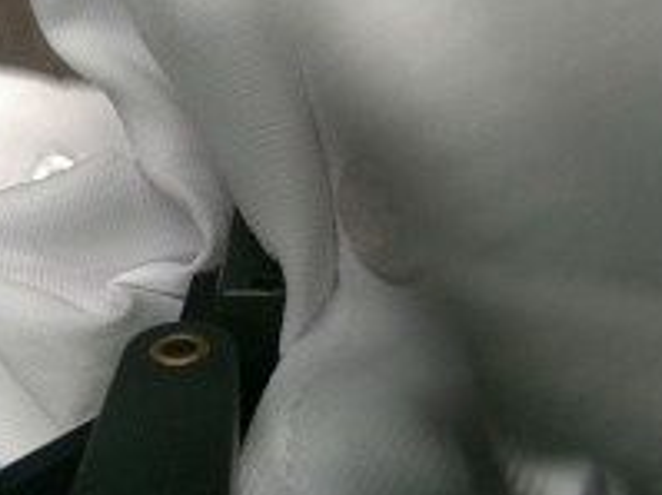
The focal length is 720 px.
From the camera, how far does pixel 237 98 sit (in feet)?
0.275

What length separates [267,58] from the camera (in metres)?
0.082

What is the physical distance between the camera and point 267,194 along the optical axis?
0.085 metres

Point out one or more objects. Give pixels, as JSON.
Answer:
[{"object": "cloth", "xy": [623, 88]}]

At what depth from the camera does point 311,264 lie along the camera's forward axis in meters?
0.084

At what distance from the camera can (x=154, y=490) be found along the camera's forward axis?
0.057 metres

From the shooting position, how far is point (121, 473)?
5.8 centimetres

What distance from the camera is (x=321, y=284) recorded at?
85 millimetres

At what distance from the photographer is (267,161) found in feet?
0.276
